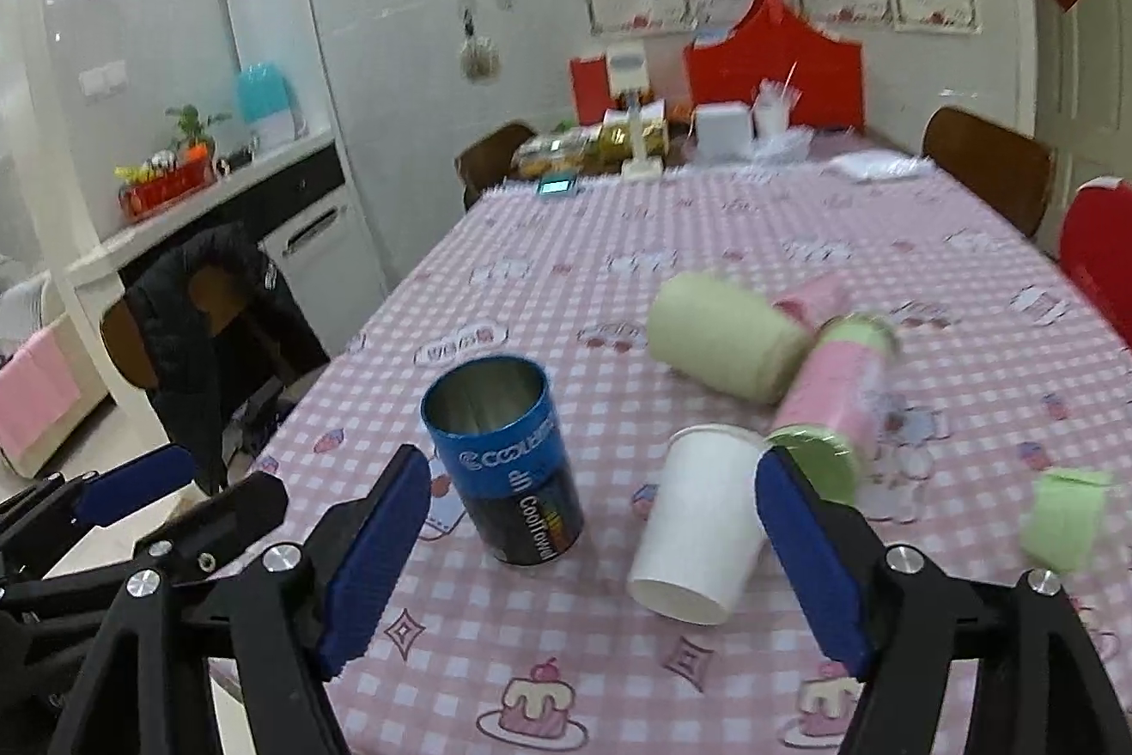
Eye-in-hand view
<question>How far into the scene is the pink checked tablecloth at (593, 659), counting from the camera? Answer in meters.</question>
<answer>Around 0.234 m.</answer>
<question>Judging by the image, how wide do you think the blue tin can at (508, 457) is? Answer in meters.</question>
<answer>Around 0.060 m.</answer>
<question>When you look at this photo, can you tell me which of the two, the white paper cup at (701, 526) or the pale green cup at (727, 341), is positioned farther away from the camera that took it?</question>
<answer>The pale green cup.</answer>
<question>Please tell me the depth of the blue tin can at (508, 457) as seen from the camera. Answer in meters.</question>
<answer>Around 0.243 m.</answer>
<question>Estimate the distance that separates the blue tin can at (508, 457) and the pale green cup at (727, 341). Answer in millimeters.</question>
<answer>Around 186 mm.</answer>
